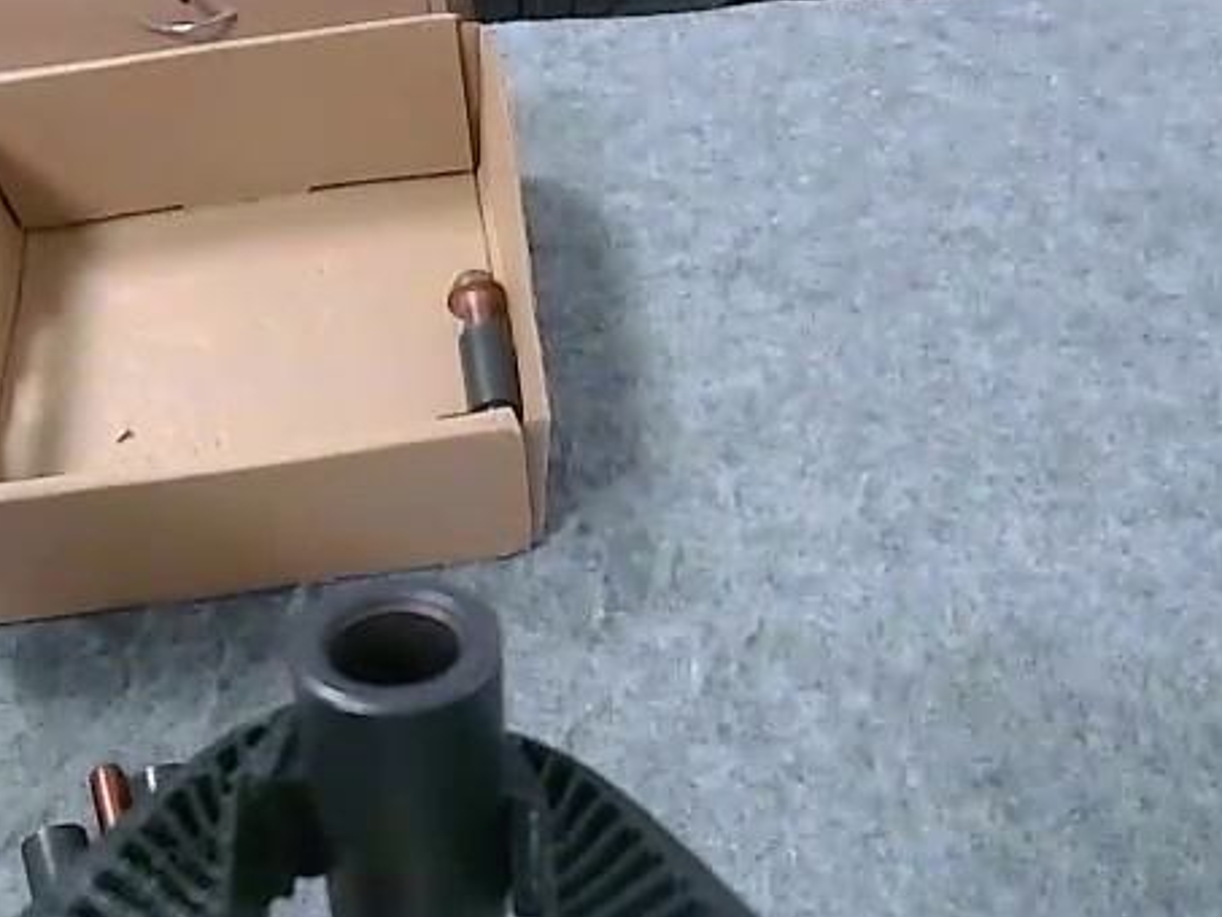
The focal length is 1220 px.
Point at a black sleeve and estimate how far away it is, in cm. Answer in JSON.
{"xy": [403, 770], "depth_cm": 11.4}
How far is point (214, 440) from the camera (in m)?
0.420
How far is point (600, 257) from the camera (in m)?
0.446
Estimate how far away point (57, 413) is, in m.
0.434
